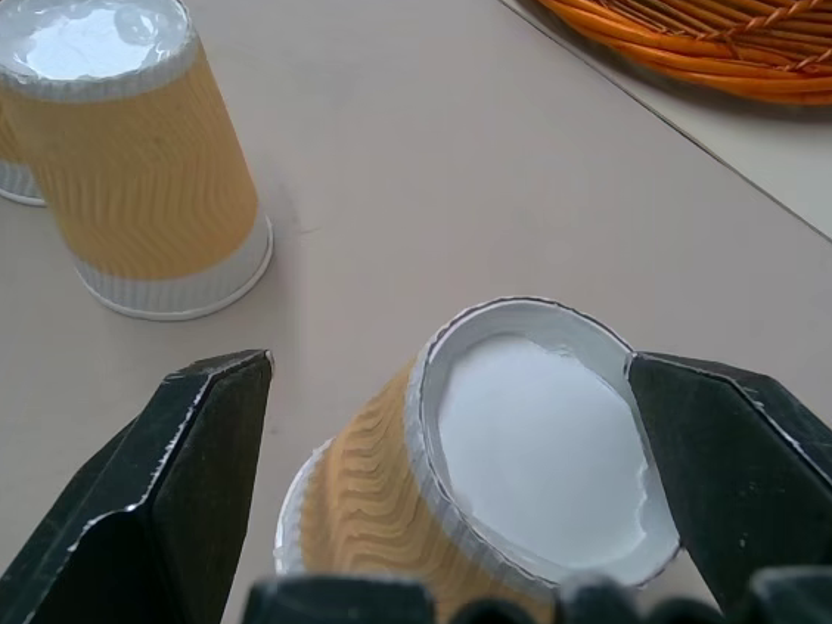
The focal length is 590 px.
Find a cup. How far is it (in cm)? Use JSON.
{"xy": [109, 92], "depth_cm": 14.3}
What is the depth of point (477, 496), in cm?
9.1
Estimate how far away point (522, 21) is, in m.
0.317
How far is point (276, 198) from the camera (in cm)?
23.3
